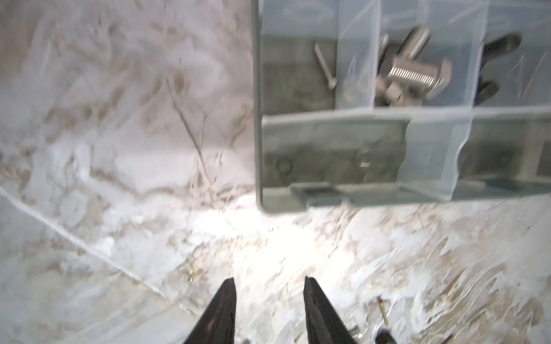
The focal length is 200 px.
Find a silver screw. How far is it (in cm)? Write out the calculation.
Position in the image: (331, 80)
Opposite edges: (317, 43), (334, 88)
Size in pixels = sqrt((334 - 317)^2 + (88 - 43)^2) = 48 px
Physical size ≈ 3.9 cm
Distance from the camera = focal length * physical size / size in pixels = 200 * 3.9 / 48 = 16.2 cm
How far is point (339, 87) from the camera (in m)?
0.17
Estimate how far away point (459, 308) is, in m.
0.24
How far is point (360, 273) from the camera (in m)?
0.21
